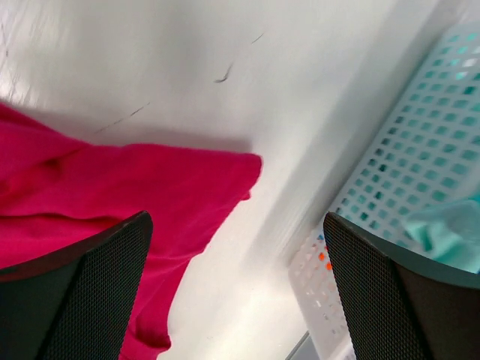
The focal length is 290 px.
**Do you need to move left to be aligned with the cloth at (67,187)? Answer yes or no.**
Yes

**how far do the fingers have to go forward to get to the cloth at (67,187)**
18 millimeters

